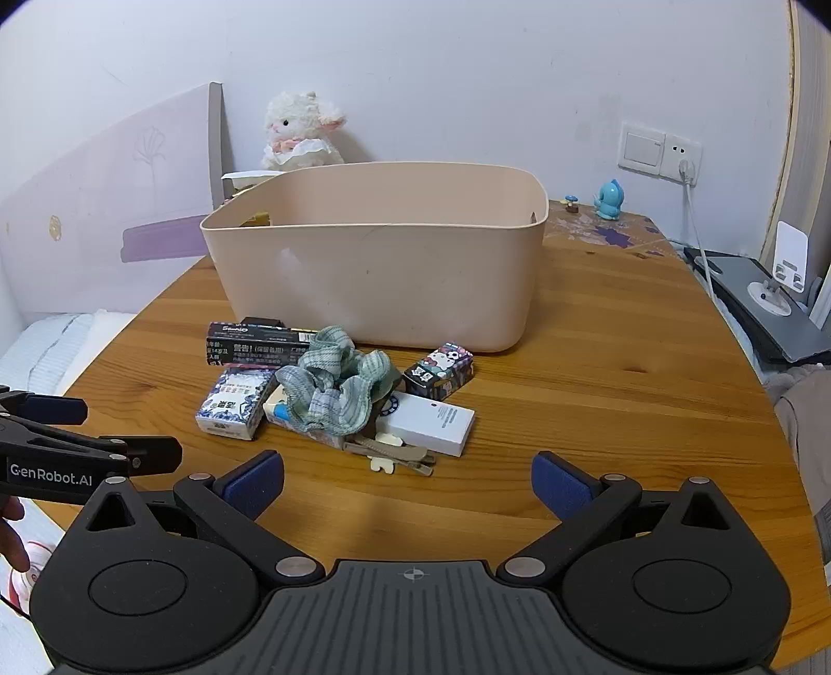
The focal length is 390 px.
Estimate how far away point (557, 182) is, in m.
0.626
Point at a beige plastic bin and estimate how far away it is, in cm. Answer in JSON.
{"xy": [408, 254], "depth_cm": 25.5}
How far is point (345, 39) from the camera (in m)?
0.513
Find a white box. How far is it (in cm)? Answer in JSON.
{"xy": [434, 425], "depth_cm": 24.9}
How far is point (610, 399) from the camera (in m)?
0.276
